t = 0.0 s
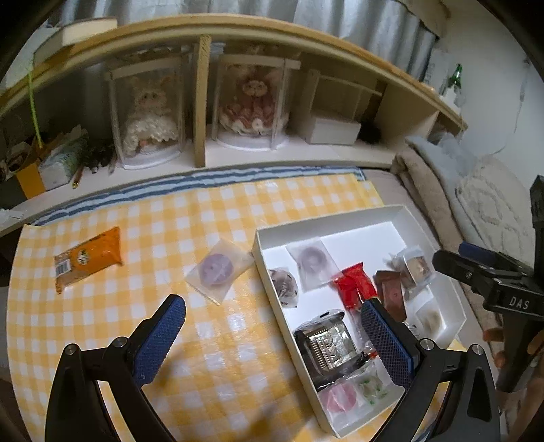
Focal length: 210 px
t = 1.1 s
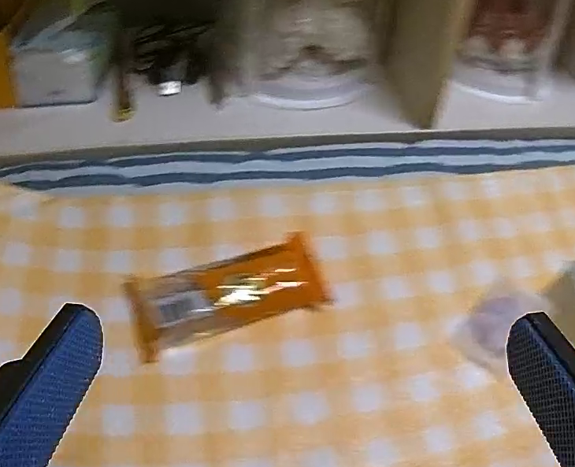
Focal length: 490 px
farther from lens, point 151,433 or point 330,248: point 330,248
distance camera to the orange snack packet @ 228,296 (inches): 13
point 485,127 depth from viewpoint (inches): 19
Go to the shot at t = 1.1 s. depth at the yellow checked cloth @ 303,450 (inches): 11
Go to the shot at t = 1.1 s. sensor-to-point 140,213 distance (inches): 15
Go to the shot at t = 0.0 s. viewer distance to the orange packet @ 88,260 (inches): 8
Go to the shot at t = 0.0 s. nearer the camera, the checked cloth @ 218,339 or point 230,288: checked cloth @ 218,339
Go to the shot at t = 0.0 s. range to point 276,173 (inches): 15
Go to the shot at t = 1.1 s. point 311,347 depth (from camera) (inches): 13
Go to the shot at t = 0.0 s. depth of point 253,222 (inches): 13
